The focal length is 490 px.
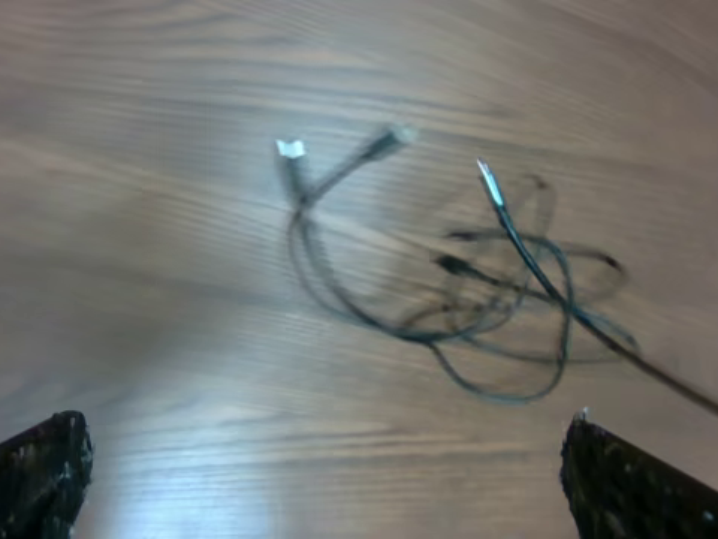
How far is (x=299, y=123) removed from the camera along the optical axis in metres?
0.365

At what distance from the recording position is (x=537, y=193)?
433mm

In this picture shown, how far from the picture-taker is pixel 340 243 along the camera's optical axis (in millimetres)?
386

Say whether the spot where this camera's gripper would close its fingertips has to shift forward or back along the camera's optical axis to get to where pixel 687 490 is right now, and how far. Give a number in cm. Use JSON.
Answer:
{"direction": "back", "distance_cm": 2.7}

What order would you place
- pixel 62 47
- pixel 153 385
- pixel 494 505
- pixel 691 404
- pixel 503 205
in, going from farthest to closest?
1. pixel 691 404
2. pixel 494 505
3. pixel 503 205
4. pixel 153 385
5. pixel 62 47

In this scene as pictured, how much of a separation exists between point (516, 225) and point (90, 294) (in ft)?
1.137

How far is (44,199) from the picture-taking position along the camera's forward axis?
0.321 m

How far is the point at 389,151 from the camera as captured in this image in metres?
0.388

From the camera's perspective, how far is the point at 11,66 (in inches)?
12.03

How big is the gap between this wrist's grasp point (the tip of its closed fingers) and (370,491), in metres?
0.367

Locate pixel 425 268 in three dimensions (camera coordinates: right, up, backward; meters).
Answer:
(0.055, 0.001, -0.411)

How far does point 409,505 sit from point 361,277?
0.214 metres

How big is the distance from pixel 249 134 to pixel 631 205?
1.162ft

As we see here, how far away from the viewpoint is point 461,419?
44.1 cm

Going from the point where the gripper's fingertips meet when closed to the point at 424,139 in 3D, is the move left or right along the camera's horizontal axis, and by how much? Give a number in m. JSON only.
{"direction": "right", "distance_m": 0.058}

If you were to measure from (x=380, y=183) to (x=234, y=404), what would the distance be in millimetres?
210

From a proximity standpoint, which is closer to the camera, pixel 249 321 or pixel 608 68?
pixel 249 321

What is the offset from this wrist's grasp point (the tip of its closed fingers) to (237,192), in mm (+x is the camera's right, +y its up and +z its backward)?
(-85, 91, -263)

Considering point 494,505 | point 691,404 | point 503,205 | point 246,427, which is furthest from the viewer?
point 691,404

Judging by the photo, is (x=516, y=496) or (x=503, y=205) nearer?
(x=503, y=205)

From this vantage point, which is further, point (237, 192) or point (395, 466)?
point (395, 466)

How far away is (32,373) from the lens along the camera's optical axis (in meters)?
0.333

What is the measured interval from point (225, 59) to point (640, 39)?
36.4 cm

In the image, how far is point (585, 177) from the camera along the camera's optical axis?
1.458ft

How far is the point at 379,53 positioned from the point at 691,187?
1.096 ft

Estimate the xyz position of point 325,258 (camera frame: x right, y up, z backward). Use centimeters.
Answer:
(-2.7, 0.9, -38.5)

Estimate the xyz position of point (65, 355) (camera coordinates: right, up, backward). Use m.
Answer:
(-0.212, -0.062, -0.338)
